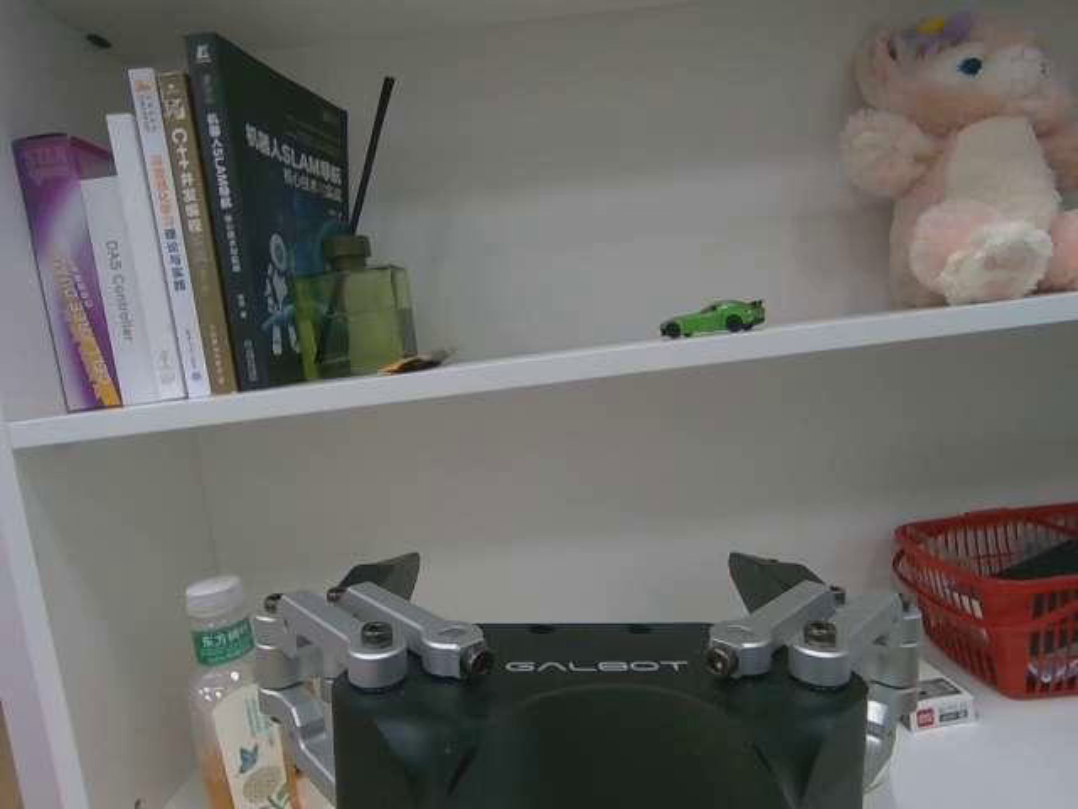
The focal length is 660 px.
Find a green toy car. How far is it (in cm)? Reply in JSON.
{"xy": [715, 316], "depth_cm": 51.0}
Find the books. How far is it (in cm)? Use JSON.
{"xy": [170, 235], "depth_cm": 48.4}
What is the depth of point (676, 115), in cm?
66.3
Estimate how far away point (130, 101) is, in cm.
63.9
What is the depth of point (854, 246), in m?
0.683
